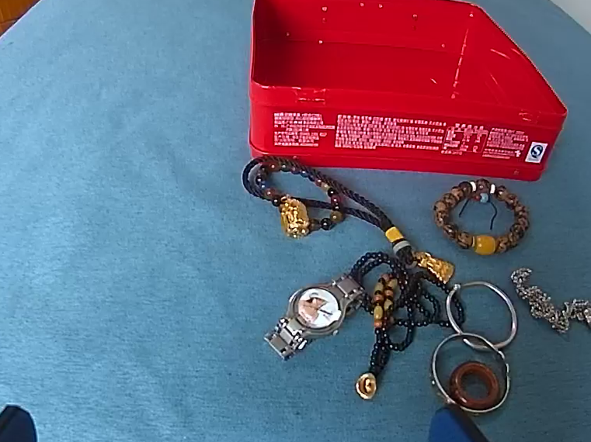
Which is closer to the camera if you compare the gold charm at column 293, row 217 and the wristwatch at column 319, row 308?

The wristwatch is nearer.

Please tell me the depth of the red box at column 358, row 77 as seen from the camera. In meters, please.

Estimated at 0.422 meters.

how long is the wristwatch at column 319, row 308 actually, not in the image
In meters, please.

I'd say 0.059 meters.

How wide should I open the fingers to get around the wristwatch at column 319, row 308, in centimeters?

It's about 2.8 centimeters across.

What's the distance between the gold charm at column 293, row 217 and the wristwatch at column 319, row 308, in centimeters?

That's roughly 7.4 centimeters.

